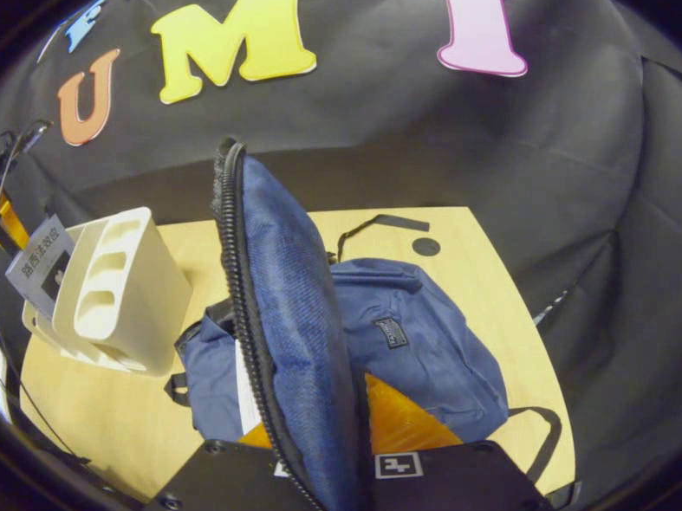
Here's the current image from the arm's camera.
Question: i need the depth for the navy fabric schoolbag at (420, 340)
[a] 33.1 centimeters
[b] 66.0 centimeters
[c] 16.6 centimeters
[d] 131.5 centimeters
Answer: a

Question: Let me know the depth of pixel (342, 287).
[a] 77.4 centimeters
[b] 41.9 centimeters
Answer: b

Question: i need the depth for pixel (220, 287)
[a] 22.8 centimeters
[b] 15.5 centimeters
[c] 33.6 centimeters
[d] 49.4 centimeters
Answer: d

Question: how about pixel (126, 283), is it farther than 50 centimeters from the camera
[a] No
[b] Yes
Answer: a

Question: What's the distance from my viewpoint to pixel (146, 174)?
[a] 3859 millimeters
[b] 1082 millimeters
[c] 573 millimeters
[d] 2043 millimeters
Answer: c

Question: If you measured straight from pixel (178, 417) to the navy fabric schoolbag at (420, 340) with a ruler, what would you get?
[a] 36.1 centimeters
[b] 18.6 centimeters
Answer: a

